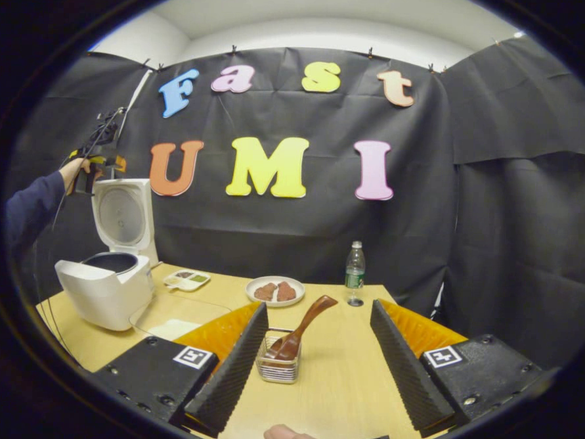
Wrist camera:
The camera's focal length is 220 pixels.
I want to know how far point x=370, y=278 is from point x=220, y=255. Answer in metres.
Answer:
0.675
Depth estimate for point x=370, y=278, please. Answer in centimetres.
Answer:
85.0
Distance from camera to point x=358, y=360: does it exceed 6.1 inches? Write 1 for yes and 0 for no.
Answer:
1
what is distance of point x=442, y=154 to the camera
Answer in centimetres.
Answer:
74.0
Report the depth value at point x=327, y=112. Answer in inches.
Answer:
32.4
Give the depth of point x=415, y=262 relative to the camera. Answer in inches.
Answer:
32.0
